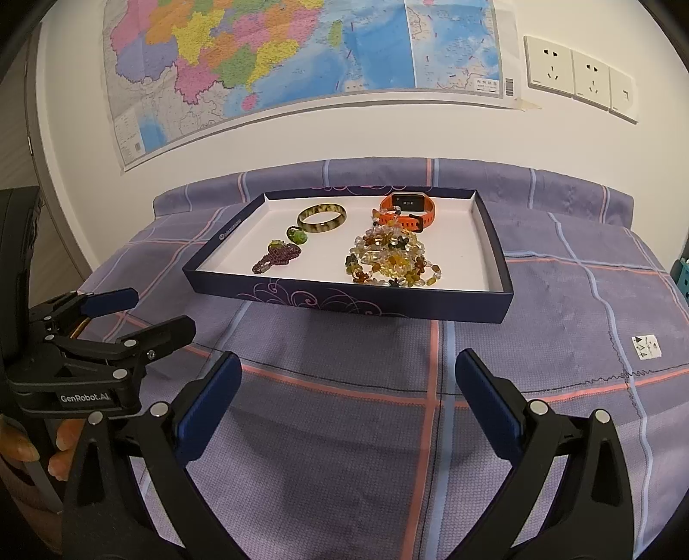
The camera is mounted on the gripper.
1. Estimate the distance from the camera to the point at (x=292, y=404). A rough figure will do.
The depth is 15 cm.
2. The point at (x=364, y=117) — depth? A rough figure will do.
It's about 36 cm away.
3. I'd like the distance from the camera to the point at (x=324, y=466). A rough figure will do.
Close to 12 cm.
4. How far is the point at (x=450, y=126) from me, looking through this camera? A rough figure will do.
33 cm from the camera.
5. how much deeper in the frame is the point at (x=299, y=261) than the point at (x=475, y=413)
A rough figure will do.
Close to 18 cm.
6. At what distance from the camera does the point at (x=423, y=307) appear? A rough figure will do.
Roughly 18 cm from the viewpoint.
